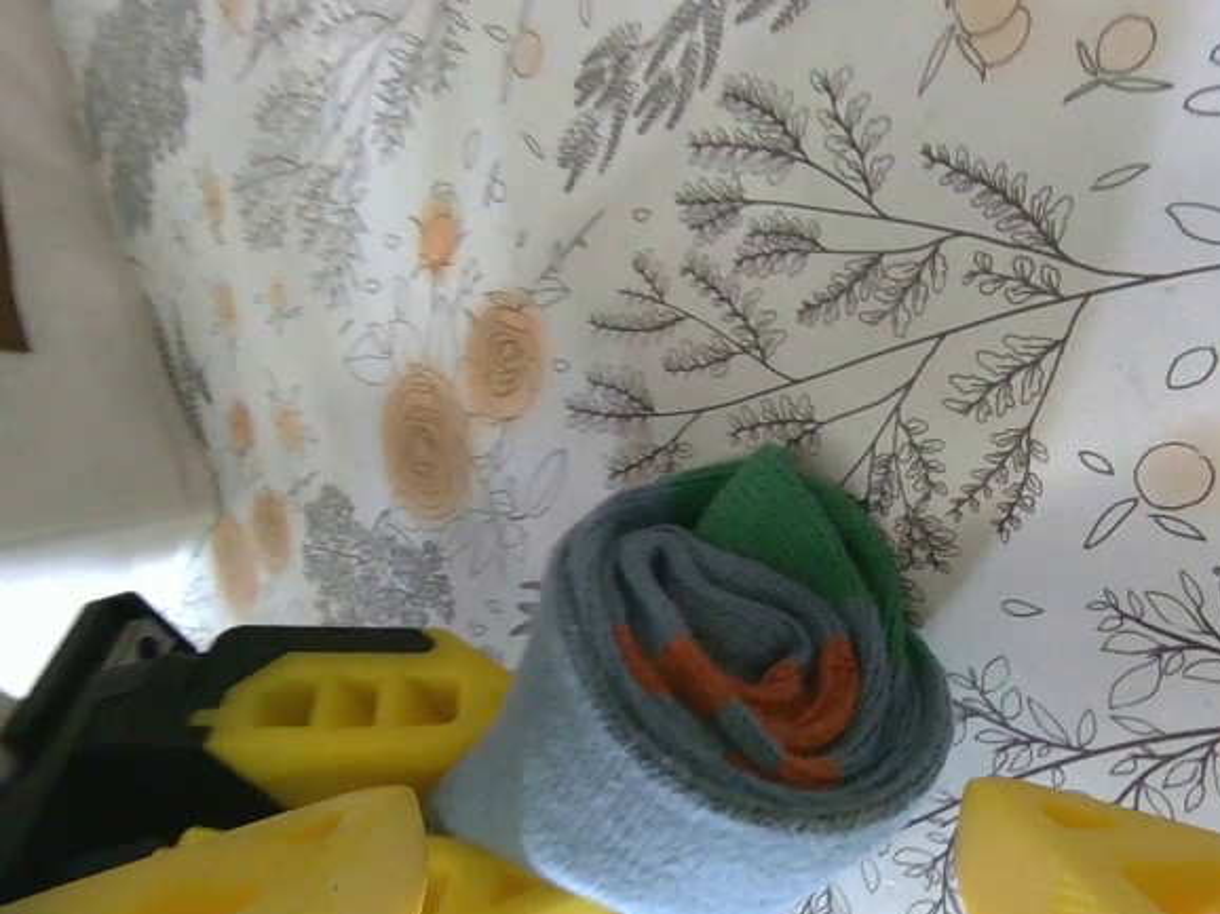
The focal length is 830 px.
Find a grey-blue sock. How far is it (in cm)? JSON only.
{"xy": [697, 716], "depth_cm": 10.6}
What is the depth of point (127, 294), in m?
0.330
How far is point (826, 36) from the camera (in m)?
0.128
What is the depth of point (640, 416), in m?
0.166
